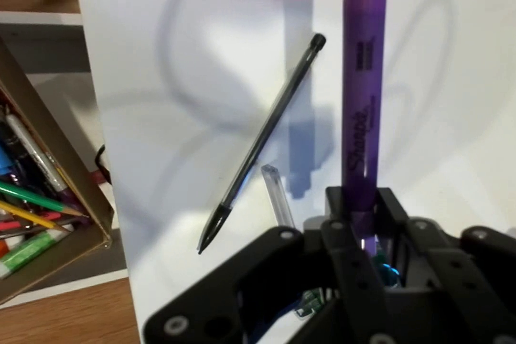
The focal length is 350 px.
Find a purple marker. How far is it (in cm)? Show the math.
Pixel: (363, 105)
Endpoints: (342, 117), (380, 119)
Apparent size = √((380 − 342)² + (119 − 117)²) = 38 px
True size ≈ 1.6 cm
Depth = focal length × true size / apparent size = 350 × 1.6 / 38 = 14.7 cm
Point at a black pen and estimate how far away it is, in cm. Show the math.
Pixel: (270, 124)
Endpoints: (198, 253), (321, 34)
Apparent size = √((321 − 198)² + (253 − 34)²) = 251 px
True size ≈ 14.7 cm
Depth = focal length × true size / apparent size = 350 × 14.7 / 251 = 20.5 cm
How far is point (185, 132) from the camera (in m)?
0.189
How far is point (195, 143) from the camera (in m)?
0.193
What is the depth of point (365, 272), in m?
0.094
